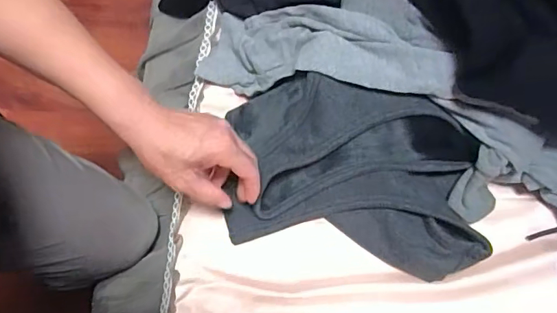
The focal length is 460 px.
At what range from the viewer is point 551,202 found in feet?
1.656

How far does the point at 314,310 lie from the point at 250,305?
0.213 ft

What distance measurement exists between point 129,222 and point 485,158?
14.91 inches

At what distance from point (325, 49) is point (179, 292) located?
0.971 feet

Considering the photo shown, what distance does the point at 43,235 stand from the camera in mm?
462

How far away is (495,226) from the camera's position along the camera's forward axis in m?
0.509

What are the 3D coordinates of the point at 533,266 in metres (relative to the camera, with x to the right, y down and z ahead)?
(0.274, 0.118, 0.484)

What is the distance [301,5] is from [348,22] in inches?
2.51

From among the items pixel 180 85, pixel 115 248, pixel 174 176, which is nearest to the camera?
pixel 174 176

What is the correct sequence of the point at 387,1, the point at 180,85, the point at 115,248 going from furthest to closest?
1. the point at 180,85
2. the point at 115,248
3. the point at 387,1

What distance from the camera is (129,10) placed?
1.156 metres

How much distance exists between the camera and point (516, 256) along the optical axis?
490 millimetres

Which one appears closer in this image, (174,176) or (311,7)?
(174,176)

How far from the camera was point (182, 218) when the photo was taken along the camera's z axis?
517mm

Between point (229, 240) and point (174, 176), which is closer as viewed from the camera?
point (174, 176)

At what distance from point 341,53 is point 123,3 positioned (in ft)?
2.941

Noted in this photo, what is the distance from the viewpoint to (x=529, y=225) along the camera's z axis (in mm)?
508

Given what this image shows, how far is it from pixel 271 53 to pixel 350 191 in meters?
0.180

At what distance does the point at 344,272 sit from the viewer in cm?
47.3

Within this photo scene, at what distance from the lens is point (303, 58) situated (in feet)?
1.517

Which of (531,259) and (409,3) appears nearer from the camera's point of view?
(409,3)

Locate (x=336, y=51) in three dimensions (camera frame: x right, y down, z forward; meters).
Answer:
(0.059, -0.106, 0.456)

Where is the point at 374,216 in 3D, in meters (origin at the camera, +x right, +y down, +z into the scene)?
(0.100, 0.063, 0.473)
